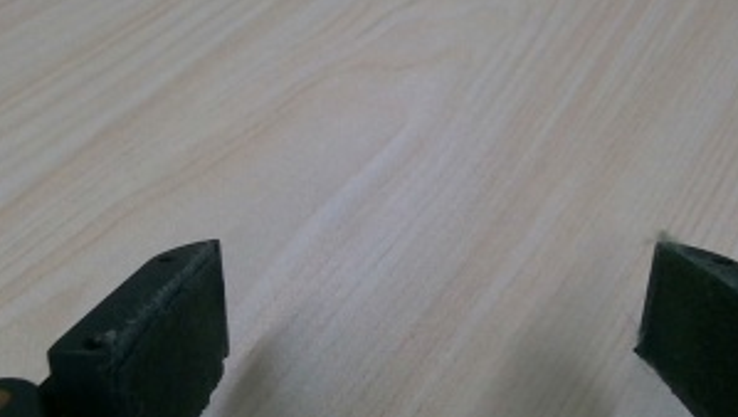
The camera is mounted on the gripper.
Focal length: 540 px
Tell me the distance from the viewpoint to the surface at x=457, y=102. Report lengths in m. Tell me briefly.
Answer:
The surface at x=457, y=102 sits about 0.148 meters away.
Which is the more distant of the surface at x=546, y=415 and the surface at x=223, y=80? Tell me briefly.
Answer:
The surface at x=223, y=80 is the more distant one.
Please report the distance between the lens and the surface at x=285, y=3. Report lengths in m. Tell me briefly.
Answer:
I'd estimate 0.169 meters.
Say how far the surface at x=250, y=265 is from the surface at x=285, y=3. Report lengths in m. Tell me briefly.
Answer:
About 0.089 meters apart.
